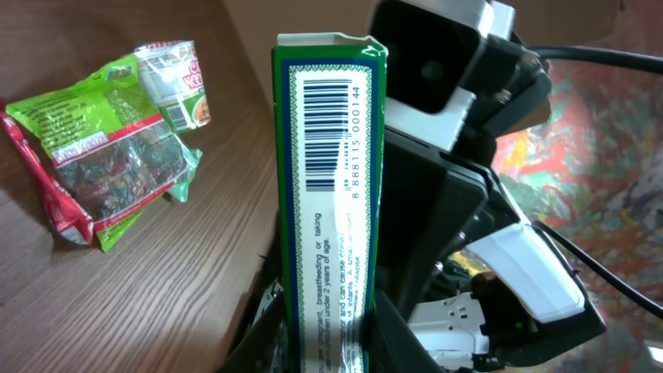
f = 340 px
- Based on this photo, what's the distance between point (208,327) and point (183,349)? Report lengths in cm.
- ~5.2 centimeters
- Based on this photo, what's the distance between point (56,192) and point (376,300)? Report lengths in cm.
- ~33.2 centimeters
- Based on this photo, what's the distance between point (125,299) and point (315,316)? Report lengths in cm.
- ~35.9 centimeters
- How much farther from the camera is point (183,349) than point (65,178)? Report lengths in cm.
- ~10.1 centimeters
- If I'm looking through this camera, how far away is point (376,300)? Report lengths in cm.
- ~8.3 centimeters
- the camera and point (208,327) more than 100 centimeters apart? Write 1 for yes and 0 for no.
- 0
- How far from the camera would you say point (125,299) is? Report lengths in cm.
- ~35.3 centimeters
- From the camera, how far is point (56,192)? Report lengths in cm.
- ~29.4 centimeters
